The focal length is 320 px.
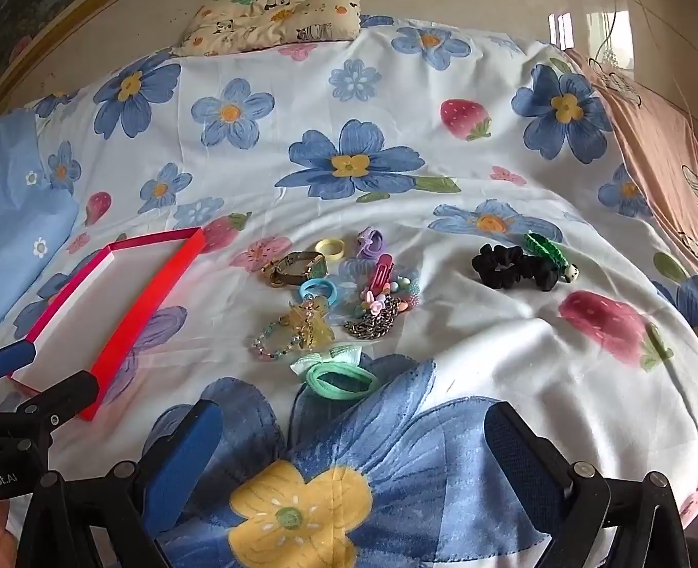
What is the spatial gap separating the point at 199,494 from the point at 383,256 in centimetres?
26.8

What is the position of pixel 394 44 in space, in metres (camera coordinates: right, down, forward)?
(0.100, -0.543, 0.557)

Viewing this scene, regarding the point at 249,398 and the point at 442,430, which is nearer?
the point at 442,430

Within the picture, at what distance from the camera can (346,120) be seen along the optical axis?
0.620 meters

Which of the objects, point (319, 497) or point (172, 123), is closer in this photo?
point (319, 497)

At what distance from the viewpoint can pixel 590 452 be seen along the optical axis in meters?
0.127

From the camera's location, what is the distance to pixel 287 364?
0.734 feet

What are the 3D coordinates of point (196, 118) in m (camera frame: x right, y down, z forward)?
(-0.334, -0.374, 0.574)

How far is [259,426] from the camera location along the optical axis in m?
0.171

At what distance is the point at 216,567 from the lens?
4.16 inches

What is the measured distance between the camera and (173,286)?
34.7 centimetres

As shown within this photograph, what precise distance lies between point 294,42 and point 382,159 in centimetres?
35.4

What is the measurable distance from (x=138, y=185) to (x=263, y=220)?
17.10 inches

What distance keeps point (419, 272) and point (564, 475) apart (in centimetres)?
26.0

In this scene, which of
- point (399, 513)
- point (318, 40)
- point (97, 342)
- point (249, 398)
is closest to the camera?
point (399, 513)

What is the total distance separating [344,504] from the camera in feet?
0.441

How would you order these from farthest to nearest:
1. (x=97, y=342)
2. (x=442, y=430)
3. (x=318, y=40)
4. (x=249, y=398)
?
(x=318, y=40) > (x=97, y=342) > (x=249, y=398) > (x=442, y=430)

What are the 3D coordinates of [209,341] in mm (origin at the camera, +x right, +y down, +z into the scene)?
(-124, 49, 256)

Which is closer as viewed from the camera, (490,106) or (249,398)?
(249,398)

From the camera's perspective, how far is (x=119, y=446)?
0.533 feet

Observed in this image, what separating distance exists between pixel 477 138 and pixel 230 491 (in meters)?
0.729

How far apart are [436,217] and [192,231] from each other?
1.094ft

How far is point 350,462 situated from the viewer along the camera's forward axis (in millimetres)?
142
